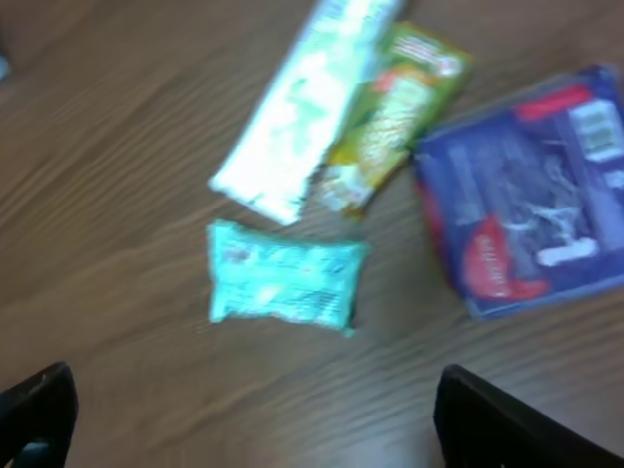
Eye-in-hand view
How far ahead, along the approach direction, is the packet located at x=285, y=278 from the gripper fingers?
The approach depth from the fingertips to the packet located at x=285, y=278 is about 22.4 centimetres.
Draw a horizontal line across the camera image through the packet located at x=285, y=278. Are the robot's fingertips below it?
Yes.
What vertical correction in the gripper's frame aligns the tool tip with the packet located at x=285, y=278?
The gripper's vertical error to the packet located at x=285, y=278, expressed in its own frame, is 10.5 centimetres down.
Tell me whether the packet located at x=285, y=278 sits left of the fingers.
no
